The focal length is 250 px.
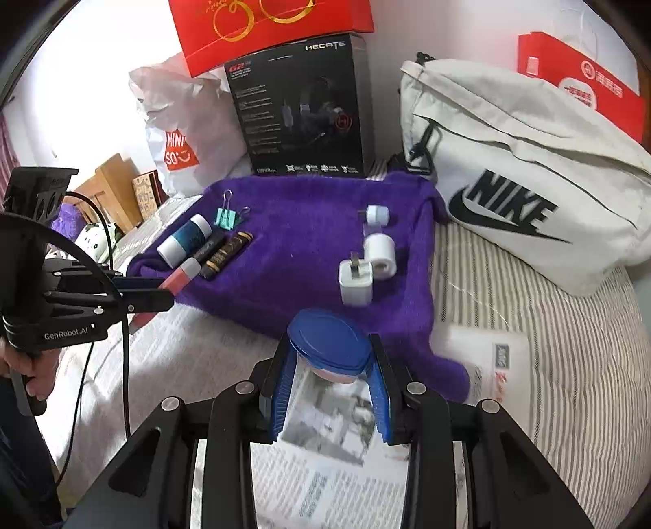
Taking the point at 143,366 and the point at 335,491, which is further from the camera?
the point at 143,366

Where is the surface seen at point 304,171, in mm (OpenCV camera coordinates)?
(-45, -179, 396)

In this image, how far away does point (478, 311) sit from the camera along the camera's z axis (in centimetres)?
19.4

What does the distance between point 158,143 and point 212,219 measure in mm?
236

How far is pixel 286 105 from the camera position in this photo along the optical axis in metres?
0.308

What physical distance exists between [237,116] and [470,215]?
40.2 centimetres

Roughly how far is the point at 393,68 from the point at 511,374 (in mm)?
432

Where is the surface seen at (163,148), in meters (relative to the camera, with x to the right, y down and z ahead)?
(-0.317, -0.245, 0.349)

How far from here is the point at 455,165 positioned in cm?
21.4

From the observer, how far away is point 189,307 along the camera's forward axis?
242 millimetres

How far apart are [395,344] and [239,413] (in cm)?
10.7

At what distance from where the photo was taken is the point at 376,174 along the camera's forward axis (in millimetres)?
383

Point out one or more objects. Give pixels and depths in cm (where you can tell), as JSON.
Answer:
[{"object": "blue lid", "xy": [327, 339], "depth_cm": 10.0}, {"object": "striped bedding", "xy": [549, 325]}]

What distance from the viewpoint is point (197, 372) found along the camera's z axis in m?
0.188

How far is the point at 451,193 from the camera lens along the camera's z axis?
0.787ft

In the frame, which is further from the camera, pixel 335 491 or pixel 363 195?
pixel 363 195

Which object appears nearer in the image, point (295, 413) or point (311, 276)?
point (295, 413)

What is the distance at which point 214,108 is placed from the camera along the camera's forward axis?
315 millimetres
